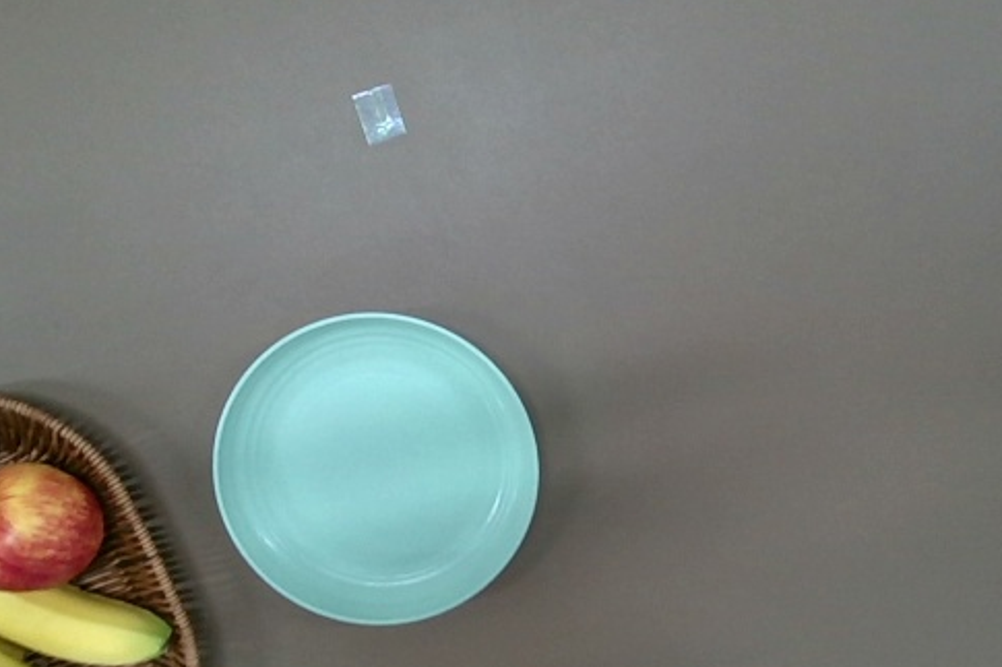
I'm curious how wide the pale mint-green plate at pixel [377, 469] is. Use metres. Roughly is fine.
0.20 m
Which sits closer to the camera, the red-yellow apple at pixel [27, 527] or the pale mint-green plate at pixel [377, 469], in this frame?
the red-yellow apple
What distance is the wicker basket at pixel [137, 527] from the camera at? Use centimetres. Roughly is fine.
48 cm
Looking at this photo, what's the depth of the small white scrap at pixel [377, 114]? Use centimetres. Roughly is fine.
47 cm
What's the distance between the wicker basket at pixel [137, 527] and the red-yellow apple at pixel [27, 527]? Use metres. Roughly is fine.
0.06 m
